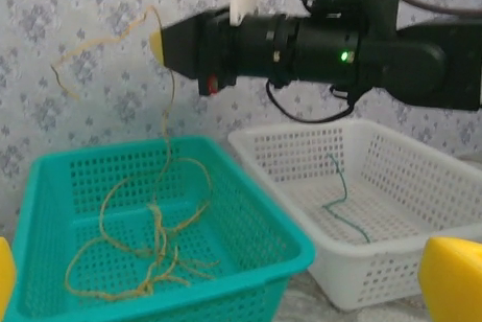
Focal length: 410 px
Q: What distance is the teal basket at (163, 320) from the robot's fingertips, in m? A rough figure will do. Answer in JSON.
A: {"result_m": 0.26}
